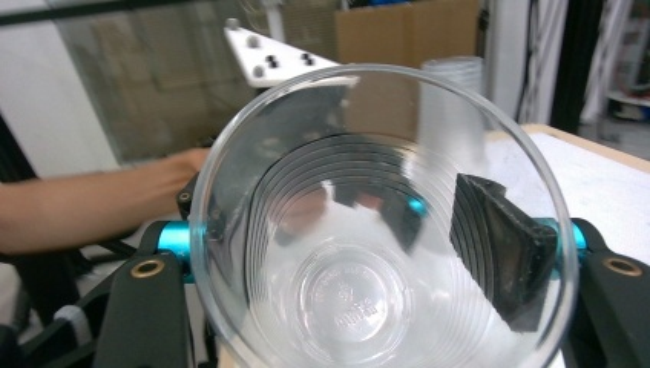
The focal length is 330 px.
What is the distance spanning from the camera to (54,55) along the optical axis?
2.055 m

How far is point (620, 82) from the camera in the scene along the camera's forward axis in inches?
88.01

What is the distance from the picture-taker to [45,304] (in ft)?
1.510

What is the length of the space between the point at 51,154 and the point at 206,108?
119.3 cm

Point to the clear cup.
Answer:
(374,229)

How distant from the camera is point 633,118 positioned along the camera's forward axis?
2.241 meters

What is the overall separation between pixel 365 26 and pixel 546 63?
2.137ft

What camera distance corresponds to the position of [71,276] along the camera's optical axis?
47.7 centimetres

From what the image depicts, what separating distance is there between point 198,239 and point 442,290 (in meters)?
0.086

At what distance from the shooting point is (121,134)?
224.8cm

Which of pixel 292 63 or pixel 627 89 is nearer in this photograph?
pixel 292 63

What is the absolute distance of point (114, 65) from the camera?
6.726 feet

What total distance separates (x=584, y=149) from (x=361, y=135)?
514 millimetres

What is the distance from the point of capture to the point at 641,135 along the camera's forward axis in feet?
6.579

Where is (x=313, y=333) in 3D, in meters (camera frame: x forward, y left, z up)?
(0.114, 0.004, -0.052)

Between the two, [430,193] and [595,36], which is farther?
[595,36]

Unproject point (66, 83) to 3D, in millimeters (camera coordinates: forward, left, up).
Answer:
(2127, 1659, 644)

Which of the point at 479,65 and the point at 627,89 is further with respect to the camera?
the point at 627,89
